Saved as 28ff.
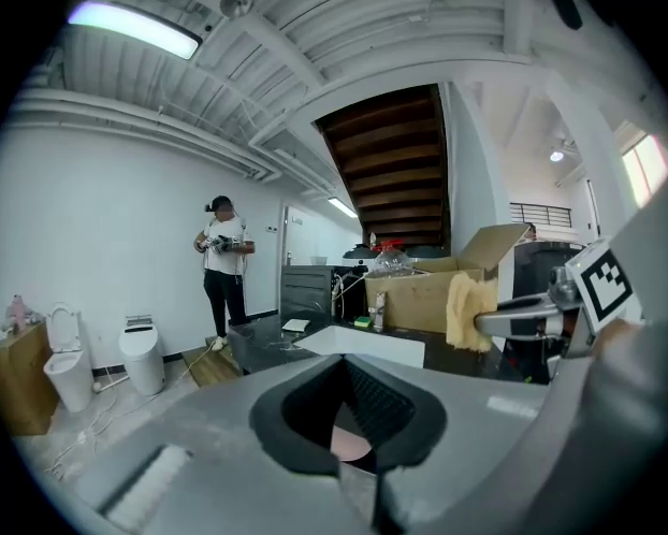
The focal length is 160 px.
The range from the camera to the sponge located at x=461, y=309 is 0.156 m.
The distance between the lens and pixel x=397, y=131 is 1.317 m.
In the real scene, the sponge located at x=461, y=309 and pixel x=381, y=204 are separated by 2.235 m, point to point.
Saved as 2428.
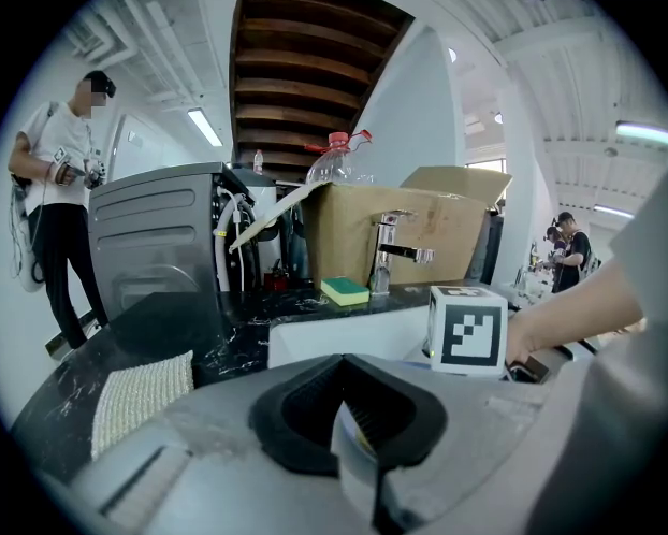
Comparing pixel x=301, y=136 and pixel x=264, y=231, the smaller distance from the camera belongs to pixel x=264, y=231.
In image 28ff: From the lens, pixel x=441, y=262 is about 1.009 m away.
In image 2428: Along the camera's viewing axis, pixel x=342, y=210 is 0.324 m out.
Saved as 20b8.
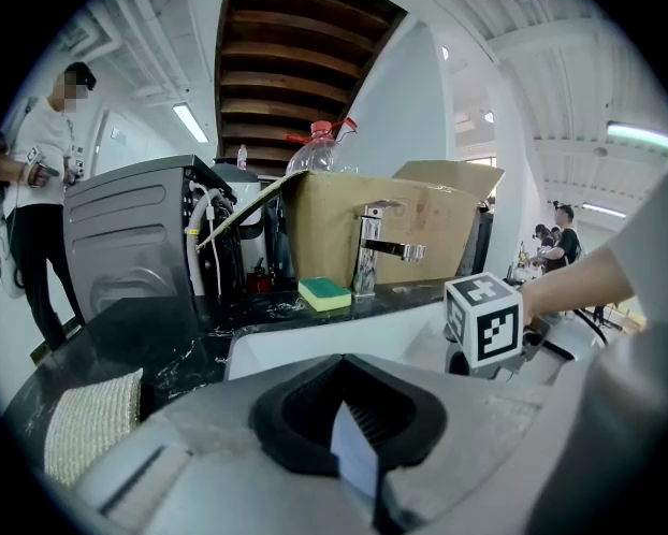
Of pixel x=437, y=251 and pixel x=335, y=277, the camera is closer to pixel x=335, y=277.
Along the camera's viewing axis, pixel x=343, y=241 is 0.319 m out.
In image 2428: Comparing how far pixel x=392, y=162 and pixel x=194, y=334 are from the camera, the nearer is pixel x=194, y=334.
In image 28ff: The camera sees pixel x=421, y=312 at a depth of 0.652 m.
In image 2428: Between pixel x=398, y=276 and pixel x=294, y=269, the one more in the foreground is pixel x=398, y=276.
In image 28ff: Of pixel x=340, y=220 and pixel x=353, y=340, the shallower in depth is pixel x=353, y=340.
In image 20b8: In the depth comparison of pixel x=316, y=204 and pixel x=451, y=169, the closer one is pixel x=316, y=204.
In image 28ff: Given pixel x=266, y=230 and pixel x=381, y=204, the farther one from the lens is pixel x=266, y=230.
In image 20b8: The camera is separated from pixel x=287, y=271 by 1.295 m.
